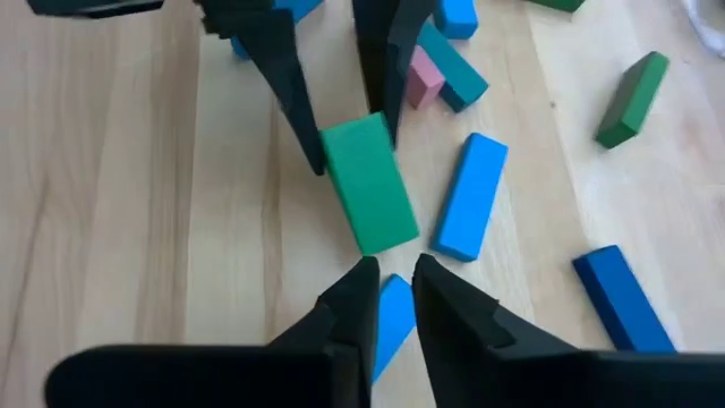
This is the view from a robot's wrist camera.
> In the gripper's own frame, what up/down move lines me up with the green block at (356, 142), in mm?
25 mm up
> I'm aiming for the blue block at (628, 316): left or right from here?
right
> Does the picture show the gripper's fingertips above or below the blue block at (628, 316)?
above
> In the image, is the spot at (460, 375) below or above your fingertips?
below
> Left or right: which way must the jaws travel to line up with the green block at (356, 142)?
left
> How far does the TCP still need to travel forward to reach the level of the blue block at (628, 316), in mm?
73 mm
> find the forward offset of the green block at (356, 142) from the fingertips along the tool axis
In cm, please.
6.5 cm
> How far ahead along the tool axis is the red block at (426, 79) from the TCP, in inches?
5.2 in
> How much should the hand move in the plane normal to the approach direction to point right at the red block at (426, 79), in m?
0.027 m to the right and 0.050 m up
